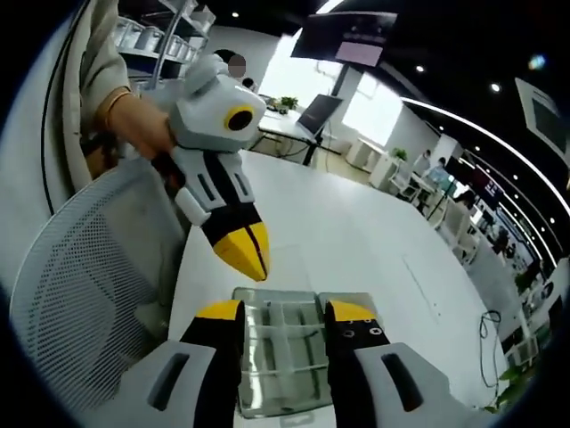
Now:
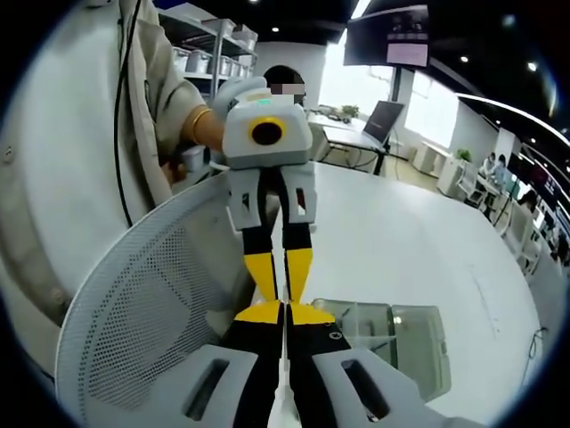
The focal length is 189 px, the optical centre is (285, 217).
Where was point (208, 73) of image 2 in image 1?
[156, 52]
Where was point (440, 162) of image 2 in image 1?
[374, 158]
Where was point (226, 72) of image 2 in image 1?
[173, 53]
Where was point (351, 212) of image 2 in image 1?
[276, 200]
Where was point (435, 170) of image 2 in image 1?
[368, 165]
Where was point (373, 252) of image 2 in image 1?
[298, 240]
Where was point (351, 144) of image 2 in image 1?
[282, 134]
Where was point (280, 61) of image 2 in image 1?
[228, 46]
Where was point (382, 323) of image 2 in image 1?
[311, 311]
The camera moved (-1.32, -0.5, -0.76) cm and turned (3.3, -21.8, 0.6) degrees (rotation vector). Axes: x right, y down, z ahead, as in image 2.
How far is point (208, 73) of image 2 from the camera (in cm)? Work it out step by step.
Match in image 1: (156, 52)
Lens distortion: too large to triangulate
Depth ~ 142.6 cm
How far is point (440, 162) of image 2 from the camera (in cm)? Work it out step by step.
Match in image 1: (374, 158)
Lens distortion: too large to triangulate
Depth ~ 314.2 cm
